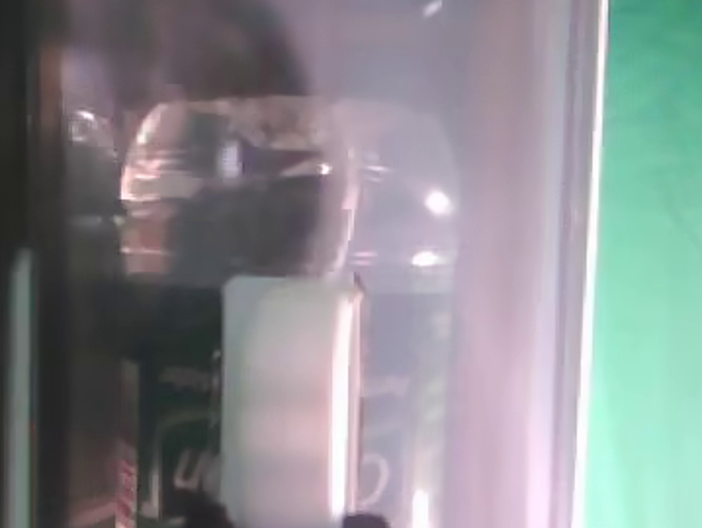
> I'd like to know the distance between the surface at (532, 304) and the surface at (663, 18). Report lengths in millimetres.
~282 mm
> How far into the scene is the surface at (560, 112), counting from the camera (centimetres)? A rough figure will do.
~26 cm
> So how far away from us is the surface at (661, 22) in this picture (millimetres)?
~484 mm
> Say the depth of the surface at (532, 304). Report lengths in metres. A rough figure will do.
~0.26 m
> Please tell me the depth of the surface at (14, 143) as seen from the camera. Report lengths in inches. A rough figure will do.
~10 in
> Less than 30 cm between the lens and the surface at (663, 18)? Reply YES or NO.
NO
